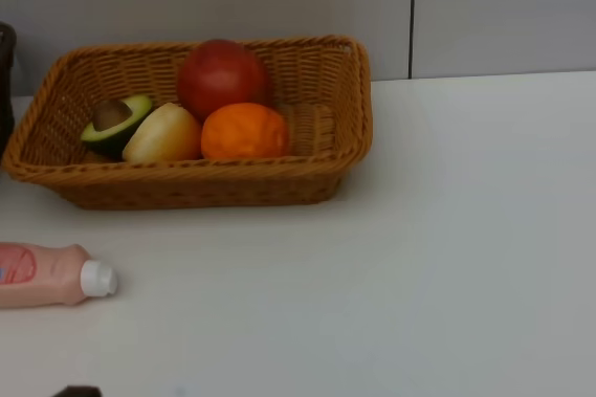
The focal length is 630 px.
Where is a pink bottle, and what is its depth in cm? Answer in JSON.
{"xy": [38, 277], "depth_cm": 45.6}
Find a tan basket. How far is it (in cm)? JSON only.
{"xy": [319, 73], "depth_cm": 61.2}
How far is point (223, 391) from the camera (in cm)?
41.4
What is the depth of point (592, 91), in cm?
62.7
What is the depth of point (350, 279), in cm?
47.4
